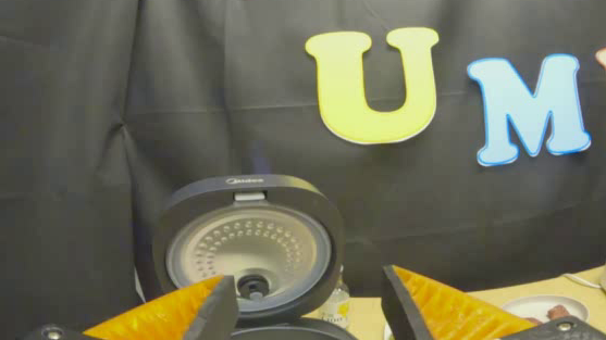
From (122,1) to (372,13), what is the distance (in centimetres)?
78.5

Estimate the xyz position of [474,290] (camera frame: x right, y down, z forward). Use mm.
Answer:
(472, 416, 854)

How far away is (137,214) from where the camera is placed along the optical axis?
3.153ft

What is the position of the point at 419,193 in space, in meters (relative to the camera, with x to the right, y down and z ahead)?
(0.297, 0.079, 0.863)

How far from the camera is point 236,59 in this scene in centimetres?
90.4

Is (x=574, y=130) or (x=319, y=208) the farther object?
(x=574, y=130)

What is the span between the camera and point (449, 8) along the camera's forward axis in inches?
32.20

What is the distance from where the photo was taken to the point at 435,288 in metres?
0.141

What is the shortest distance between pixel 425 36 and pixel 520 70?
30.0cm

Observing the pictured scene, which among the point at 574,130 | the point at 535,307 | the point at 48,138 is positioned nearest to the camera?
the point at 535,307

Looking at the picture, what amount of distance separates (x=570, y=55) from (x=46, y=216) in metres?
1.512

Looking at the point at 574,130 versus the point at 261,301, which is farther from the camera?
the point at 574,130

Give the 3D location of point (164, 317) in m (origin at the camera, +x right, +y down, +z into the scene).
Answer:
(-0.054, 0.070, 0.121)

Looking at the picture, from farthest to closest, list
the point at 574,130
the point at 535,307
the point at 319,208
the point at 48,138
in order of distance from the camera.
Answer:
the point at 574,130 → the point at 48,138 → the point at 535,307 → the point at 319,208

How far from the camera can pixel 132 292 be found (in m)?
0.911

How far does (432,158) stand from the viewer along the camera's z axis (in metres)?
0.852

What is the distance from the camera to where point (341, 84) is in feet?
2.821

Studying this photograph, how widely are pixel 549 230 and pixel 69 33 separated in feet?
4.830

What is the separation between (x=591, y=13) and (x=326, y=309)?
4.073 feet

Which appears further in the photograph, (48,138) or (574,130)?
(574,130)

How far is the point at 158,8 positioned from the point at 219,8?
8.53 inches

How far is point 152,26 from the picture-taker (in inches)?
36.40

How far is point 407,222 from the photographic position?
0.872m
